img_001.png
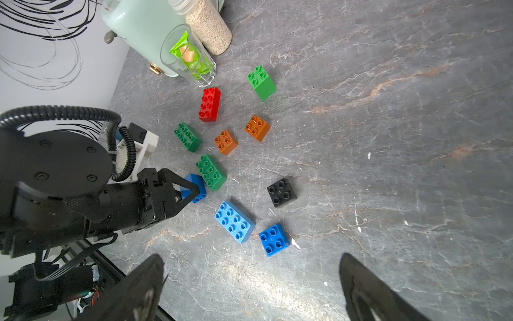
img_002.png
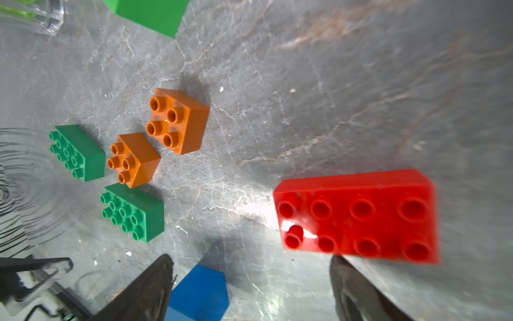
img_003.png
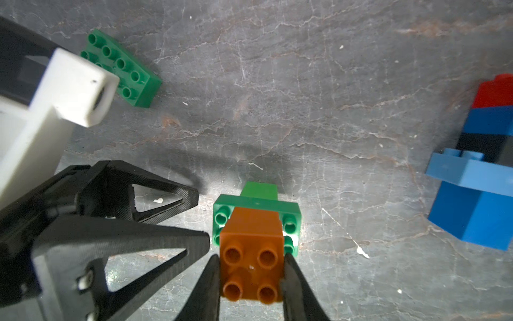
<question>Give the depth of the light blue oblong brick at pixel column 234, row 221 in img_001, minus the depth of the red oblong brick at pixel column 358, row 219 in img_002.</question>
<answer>0.21 m</answer>
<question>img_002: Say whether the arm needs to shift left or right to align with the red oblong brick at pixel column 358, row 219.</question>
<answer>right</answer>
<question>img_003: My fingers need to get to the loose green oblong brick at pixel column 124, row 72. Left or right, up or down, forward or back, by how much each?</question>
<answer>left by 0.12 m / up by 0.08 m / forward by 0.12 m</answer>
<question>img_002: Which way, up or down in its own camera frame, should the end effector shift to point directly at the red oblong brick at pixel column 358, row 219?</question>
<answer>up</answer>
